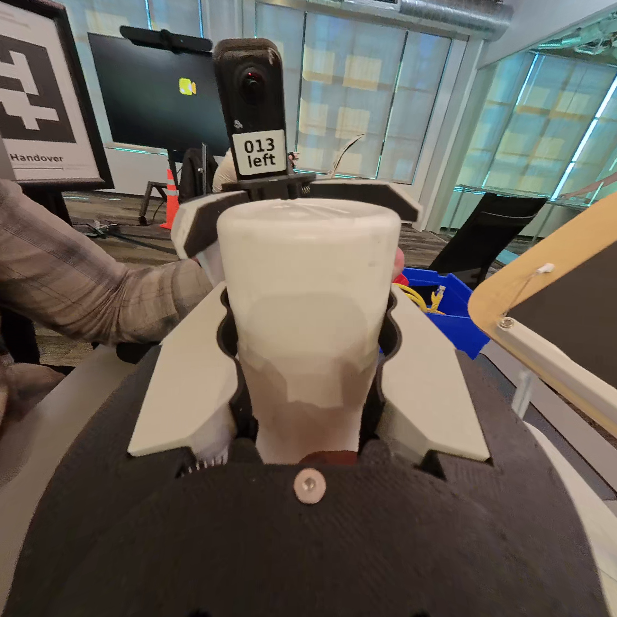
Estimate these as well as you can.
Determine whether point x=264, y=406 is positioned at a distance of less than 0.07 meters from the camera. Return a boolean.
False

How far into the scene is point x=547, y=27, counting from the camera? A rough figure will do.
2.8 meters

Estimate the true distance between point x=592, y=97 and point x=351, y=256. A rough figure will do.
6.8 meters

